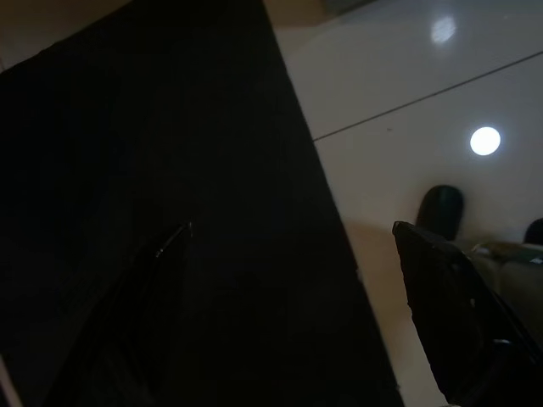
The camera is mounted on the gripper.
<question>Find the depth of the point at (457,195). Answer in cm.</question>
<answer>The depth is 59.1 cm.</answer>
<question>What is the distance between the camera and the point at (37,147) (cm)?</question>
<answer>86.3 cm.</answer>
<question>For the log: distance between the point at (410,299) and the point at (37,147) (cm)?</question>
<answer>About 100.5 cm apart.</answer>
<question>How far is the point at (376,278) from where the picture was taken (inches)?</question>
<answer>The depth is 24.8 in.</answer>
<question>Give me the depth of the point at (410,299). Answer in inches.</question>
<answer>The camera is 4.1 in from the point at (410,299).</answer>
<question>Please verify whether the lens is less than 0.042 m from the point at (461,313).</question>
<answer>No</answer>
